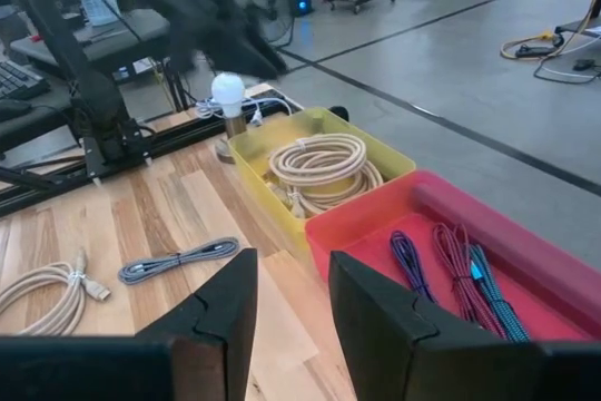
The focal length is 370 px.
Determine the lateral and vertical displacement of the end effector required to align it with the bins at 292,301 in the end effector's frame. 1.0 in to the right, 7.9 in down
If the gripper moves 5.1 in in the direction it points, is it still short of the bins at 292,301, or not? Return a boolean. True
